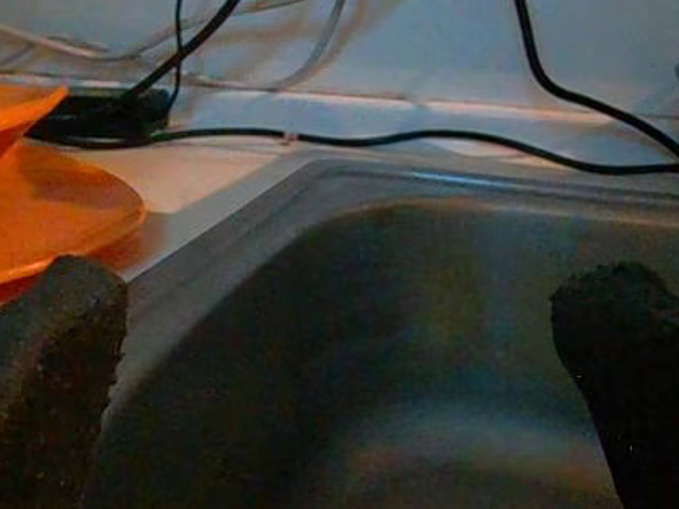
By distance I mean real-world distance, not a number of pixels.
| distance between the spot at pixel column 168, row 254 and the spot at pixel column 381, row 173 | 17 centimeters. |
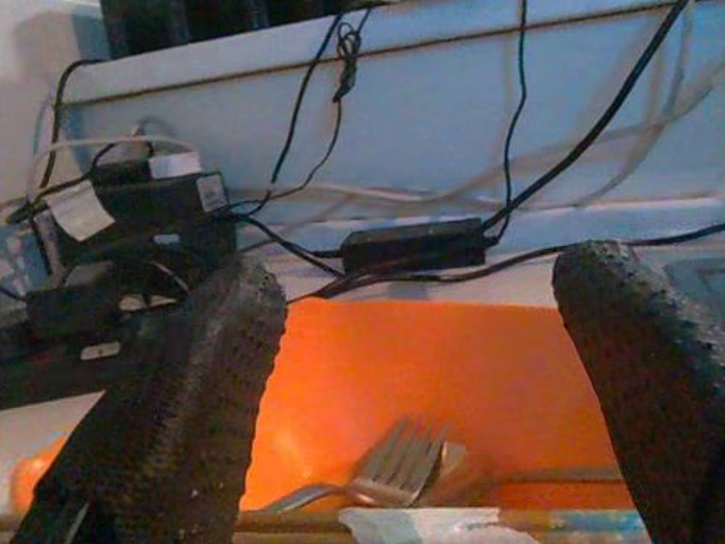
| distance between the fork at column 376, row 468 and the spot at pixel column 303, row 60 | 42 centimeters. |
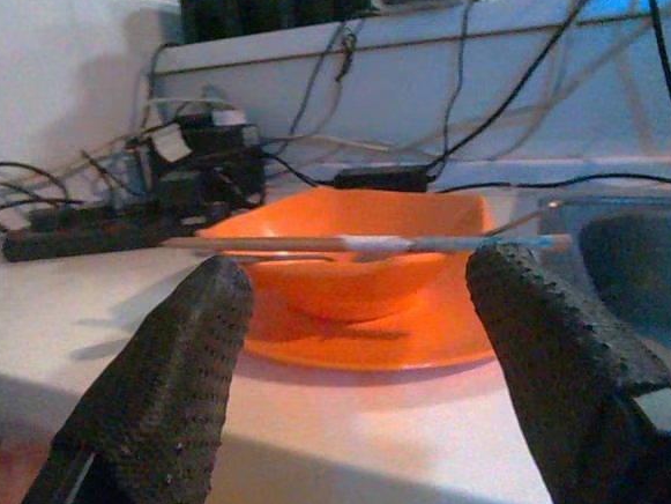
| distance between the matching orange plate at column 418, row 345 and the long thin utensil at column 358, row 245 | 7 centimeters. |
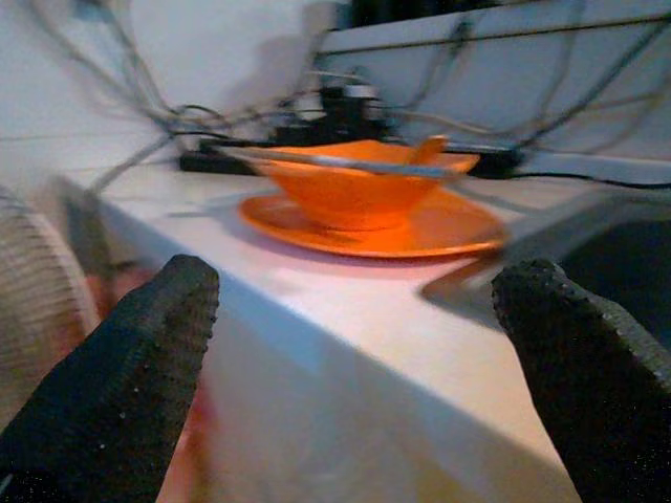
| distance between the spot at pixel column 347, row 189 and the spot at pixel column 589, row 450 | 25 centimeters. |
